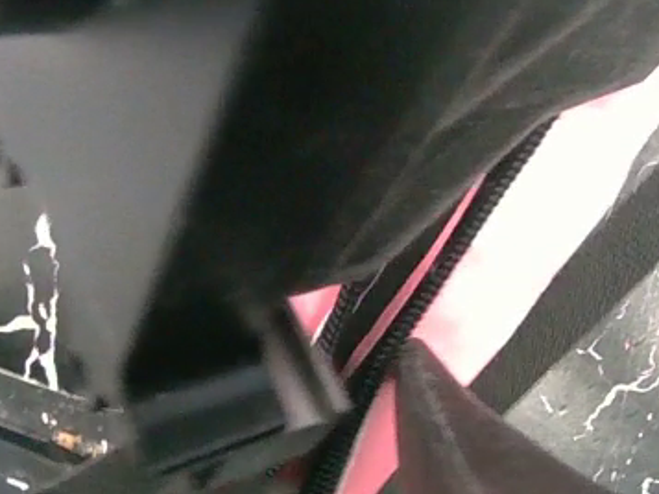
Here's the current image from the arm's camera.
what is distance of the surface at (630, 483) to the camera Its depth is about 31.4 centimetres.
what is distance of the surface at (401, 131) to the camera Its depth is about 5.4 centimetres.
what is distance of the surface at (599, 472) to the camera Its depth is about 31.6 centimetres.
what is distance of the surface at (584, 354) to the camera Its depth is about 31.0 centimetres.
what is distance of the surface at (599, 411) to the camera Its depth is about 31.2 centimetres.
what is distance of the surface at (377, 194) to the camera Its depth is about 6.0 centimetres.
